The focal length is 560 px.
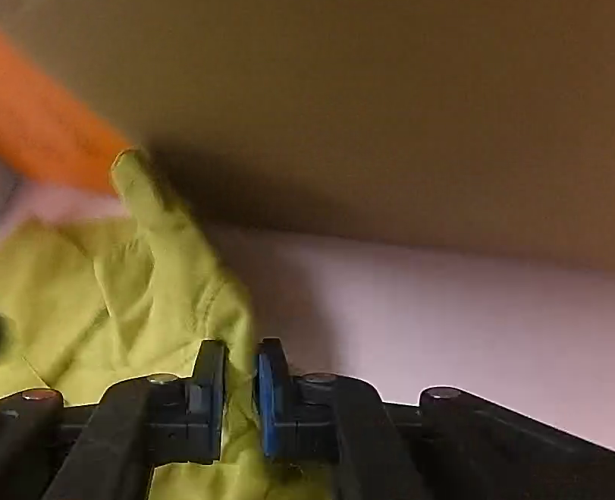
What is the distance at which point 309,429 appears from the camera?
9.0 centimetres

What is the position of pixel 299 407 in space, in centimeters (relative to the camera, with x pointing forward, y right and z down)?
(9.6, -0.1, 2.7)

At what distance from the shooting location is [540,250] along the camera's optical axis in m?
0.151

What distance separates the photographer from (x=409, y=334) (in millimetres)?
159

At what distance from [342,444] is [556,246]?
9.6 centimetres

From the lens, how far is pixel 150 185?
0.187 m

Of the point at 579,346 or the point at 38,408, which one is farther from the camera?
the point at 579,346

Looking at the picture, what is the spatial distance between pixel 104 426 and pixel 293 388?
3.8 cm

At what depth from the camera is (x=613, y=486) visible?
0.060m

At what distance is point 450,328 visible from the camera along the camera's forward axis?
15.4 centimetres

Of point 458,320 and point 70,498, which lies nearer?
point 70,498

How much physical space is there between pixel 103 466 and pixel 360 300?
119mm

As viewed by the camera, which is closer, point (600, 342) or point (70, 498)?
point (70, 498)

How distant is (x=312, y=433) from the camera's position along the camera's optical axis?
0.297ft

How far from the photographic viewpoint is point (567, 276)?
0.476 feet

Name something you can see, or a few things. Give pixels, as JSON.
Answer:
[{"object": "garment", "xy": [109, 288]}]

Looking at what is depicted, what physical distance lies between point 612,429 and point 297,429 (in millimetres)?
80

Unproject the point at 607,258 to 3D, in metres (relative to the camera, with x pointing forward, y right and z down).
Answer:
(0.139, 0.082, 0.003)
